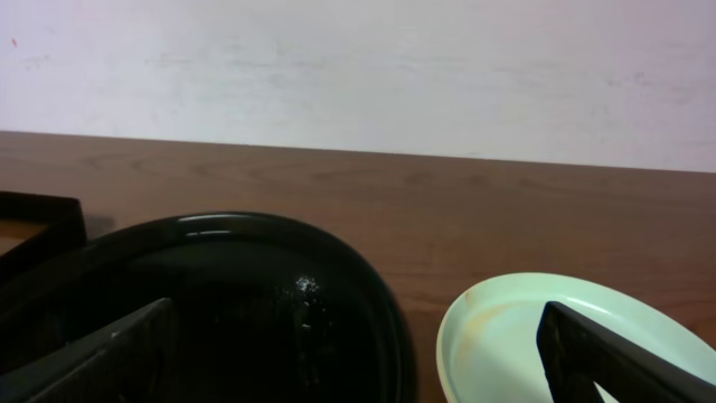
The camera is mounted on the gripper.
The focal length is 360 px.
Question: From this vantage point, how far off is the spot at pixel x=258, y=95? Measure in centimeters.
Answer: The spot at pixel x=258, y=95 sits about 58.6 cm away.

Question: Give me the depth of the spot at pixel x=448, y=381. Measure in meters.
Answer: Roughly 0.229 m from the viewpoint.

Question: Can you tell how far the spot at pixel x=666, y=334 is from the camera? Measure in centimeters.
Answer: That's 26.5 cm.

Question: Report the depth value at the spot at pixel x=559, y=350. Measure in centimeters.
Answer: It's about 8.6 cm away.

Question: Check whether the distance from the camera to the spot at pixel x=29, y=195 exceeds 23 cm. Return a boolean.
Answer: true

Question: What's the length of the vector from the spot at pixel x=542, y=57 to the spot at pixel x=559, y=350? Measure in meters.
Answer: Somewhere around 0.539 m.

